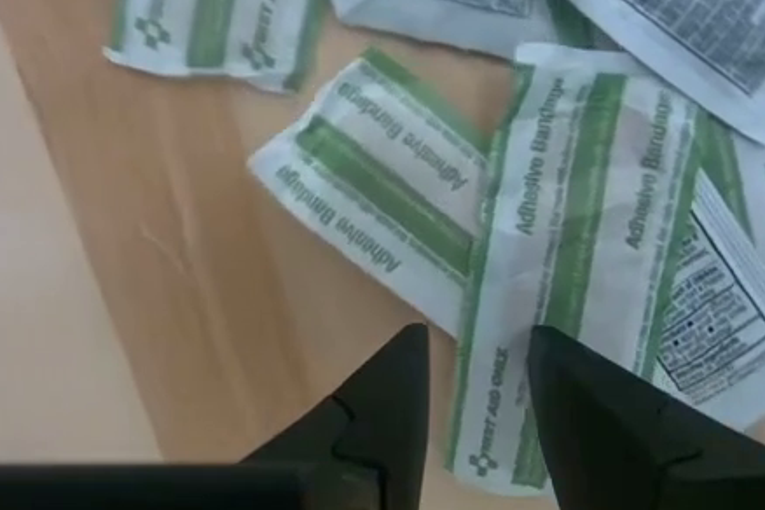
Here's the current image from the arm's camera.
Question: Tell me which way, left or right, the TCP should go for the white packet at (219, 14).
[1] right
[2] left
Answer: [2] left

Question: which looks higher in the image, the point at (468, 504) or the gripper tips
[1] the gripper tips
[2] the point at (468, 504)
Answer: [1] the gripper tips

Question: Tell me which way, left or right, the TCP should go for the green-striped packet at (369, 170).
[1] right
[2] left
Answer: [2] left

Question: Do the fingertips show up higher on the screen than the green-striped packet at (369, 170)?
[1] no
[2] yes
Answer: [1] no

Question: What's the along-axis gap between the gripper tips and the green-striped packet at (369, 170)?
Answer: 0.6 cm

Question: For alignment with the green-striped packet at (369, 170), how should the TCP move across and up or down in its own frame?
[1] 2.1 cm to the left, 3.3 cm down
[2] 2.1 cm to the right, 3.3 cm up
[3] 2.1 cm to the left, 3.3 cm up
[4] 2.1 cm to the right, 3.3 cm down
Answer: [3] 2.1 cm to the left, 3.3 cm up

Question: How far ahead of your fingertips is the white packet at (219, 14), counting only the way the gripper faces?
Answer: 1.7 cm

